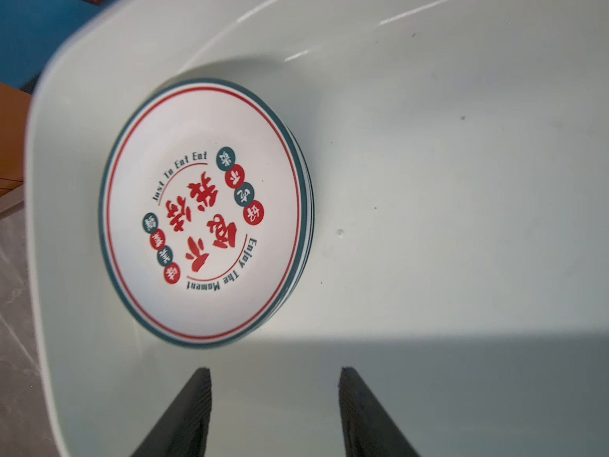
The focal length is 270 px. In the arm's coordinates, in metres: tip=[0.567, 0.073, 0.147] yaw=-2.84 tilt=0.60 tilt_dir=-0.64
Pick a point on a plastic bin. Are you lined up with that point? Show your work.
Plastic bin: at (479, 206)
Going straight down, the gripper lands at: (331, 298)
Gap right in the picture ≈ 0.097 m
Gap up in the picture ≈ 0.065 m
Picture right, in the arm's axes = (cos(yaw), sin(yaw)) = (cos(-2.84), sin(-2.84)) = (-0.955, -0.297)
Picture up, in the arm's axes = (-sin(yaw), cos(yaw)) = (0.297, -0.955)
Move = gap right × picture right + gap up × picture up = 0.097 × (-0.955, -0.297) + 0.065 × (0.297, -0.955) = (-0.073, -0.091) m
Target = tip + move = (0.567, 0.073) + (-0.073, -0.091) = (0.494, -0.018) m
Distance to move = √((-0.073)² + (-0.091)²) = 0.117 m
Lined up (within 0.02 m)? 0.117 ≥ 0.02, so no
